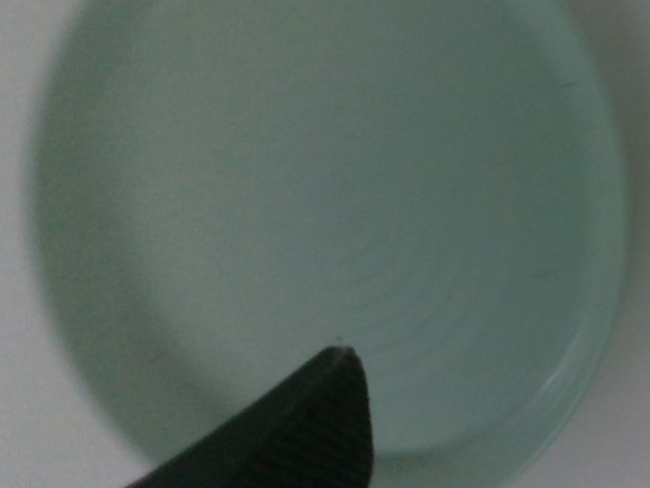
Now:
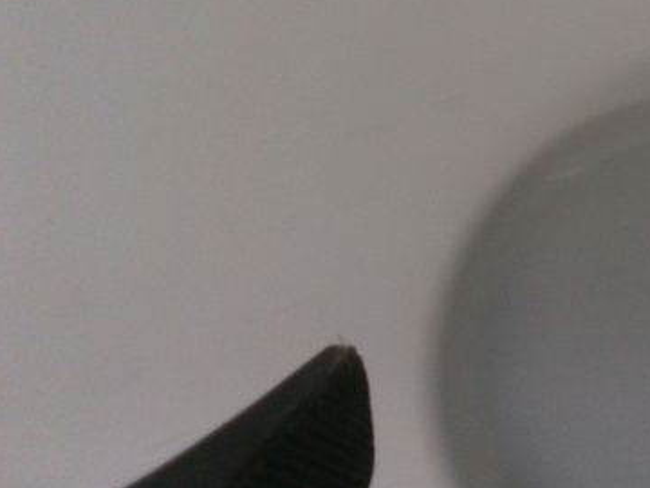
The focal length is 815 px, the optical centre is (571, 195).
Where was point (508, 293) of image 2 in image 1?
out of view
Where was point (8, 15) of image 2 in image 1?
out of view
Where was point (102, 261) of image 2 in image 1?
out of view
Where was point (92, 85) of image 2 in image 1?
out of view
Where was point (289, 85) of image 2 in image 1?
out of view
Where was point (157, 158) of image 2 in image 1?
out of view
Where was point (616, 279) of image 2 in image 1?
out of view
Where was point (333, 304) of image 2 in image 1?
out of view
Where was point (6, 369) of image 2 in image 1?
out of view
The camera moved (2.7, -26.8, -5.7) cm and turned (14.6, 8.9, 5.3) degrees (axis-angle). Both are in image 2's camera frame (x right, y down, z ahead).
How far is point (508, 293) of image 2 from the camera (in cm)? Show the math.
In image 1: out of view, so can't triangulate
Estimated depth ≈ 30.9 cm
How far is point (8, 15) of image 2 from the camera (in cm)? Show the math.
In image 1: out of view, so can't triangulate
Estimated depth ≈ 32.7 cm
